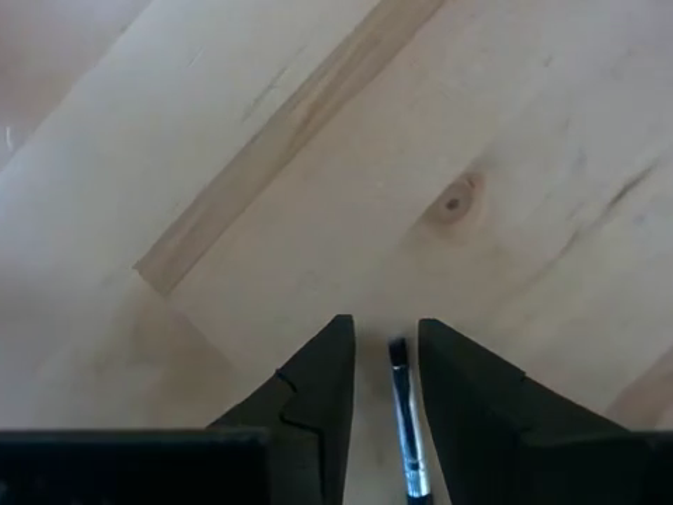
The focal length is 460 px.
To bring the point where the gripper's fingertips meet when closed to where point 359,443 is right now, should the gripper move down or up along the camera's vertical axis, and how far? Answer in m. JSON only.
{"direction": "down", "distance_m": 0.027}

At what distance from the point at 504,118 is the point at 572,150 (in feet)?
0.060

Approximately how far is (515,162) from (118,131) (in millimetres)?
100

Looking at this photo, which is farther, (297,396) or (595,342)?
(595,342)

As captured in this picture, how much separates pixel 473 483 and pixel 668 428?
67 mm

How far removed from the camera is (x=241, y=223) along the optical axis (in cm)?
11.5

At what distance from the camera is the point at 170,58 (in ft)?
0.382

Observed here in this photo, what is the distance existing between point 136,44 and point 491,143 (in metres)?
0.093

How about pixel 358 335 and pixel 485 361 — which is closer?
pixel 485 361

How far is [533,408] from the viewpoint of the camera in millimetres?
63

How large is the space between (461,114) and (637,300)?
6.2 cm

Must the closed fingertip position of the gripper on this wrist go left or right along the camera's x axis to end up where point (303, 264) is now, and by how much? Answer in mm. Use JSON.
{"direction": "left", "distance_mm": 20}

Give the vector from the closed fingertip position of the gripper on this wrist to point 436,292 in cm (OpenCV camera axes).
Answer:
(1.2, -1.0, 0.1)

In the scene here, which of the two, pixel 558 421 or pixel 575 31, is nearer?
pixel 558 421

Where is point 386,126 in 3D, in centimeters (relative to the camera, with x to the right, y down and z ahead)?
(1.2, -3.1, 11.2)

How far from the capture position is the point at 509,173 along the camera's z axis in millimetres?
109

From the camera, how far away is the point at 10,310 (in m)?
0.119

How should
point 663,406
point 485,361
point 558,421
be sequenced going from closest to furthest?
point 558,421 < point 485,361 < point 663,406

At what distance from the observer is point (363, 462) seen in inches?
4.38

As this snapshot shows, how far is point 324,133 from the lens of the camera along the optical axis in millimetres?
113

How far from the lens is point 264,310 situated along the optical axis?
0.374 feet

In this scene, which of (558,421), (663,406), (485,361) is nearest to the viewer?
(558,421)

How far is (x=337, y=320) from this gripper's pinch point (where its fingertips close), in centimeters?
1.4

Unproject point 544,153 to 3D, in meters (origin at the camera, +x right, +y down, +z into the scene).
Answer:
(0.050, -0.024, 0.109)

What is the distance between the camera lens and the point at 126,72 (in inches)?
4.62

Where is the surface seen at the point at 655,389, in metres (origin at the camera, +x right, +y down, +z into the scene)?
(0.076, 0.033, 0.106)

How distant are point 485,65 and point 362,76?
0.030 m
